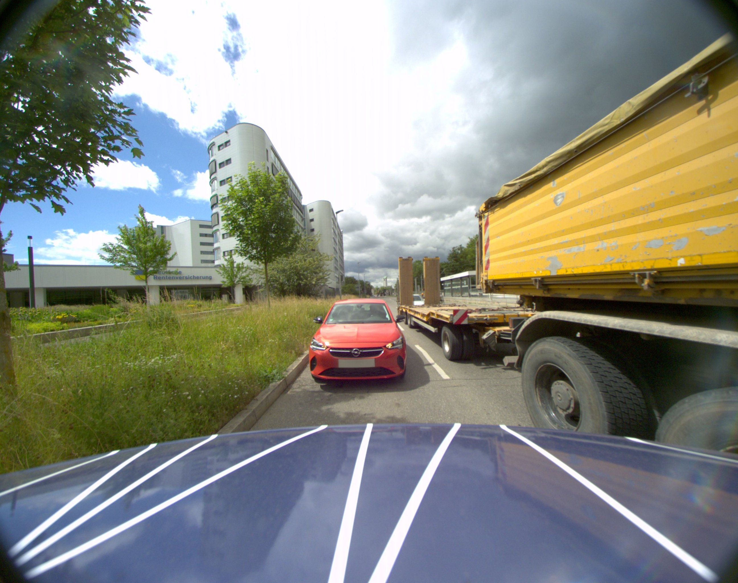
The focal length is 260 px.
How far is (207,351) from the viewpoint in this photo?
4.84 meters

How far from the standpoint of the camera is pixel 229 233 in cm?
1066

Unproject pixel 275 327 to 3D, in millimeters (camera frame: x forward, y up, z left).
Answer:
(7691, -972, 2811)

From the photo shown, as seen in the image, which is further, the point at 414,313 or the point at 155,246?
the point at 155,246

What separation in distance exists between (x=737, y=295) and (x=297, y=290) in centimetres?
2068

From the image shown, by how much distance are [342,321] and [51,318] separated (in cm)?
1543

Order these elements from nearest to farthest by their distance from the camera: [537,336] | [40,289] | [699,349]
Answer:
1. [699,349]
2. [537,336]
3. [40,289]

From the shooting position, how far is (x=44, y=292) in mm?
28683

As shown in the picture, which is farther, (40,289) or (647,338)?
(40,289)

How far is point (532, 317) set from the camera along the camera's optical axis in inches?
112

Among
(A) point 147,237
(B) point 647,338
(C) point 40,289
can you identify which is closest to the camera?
(B) point 647,338

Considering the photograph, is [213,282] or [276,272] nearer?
[276,272]

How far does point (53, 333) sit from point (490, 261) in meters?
15.9

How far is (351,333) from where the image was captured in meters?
4.91

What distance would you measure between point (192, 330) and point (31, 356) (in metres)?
2.56

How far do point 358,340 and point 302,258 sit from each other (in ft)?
54.2

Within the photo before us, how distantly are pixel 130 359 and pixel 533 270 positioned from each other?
6767mm

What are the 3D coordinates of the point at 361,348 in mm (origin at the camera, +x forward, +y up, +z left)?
(4150, -863, 147)

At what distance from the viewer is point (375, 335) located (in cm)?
470

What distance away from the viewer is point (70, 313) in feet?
41.5

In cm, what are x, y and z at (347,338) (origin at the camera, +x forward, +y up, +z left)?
(454, -77, 40)

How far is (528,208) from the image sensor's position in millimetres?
2507

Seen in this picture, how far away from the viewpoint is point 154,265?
17.1 m
